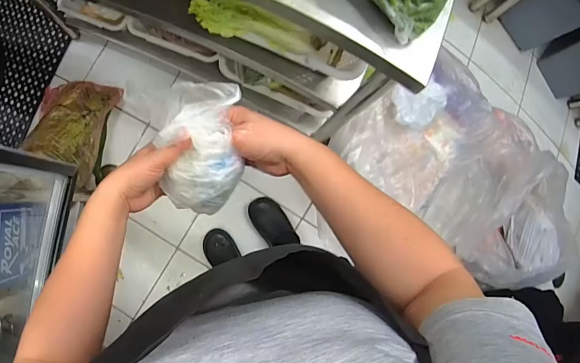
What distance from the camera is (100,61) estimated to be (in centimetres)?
125.7

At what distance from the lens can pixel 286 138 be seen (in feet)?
1.263

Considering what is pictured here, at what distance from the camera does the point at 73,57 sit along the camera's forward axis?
123.2 cm

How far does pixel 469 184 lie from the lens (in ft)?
3.976

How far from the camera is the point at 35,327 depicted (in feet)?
0.912

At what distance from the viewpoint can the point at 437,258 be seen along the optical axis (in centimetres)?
32.4

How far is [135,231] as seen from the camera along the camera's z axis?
4.052 feet

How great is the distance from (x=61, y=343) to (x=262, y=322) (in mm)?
203

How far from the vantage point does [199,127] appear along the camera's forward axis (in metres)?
0.380

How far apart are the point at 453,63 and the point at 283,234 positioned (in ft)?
2.499

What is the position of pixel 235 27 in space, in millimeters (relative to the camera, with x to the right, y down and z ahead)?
(-82, -274, 655)

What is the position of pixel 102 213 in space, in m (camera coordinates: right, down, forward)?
(-0.186, 0.031, 0.358)

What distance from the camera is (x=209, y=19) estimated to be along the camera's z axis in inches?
25.63

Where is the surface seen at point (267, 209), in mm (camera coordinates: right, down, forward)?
(-74, 88, 1260)
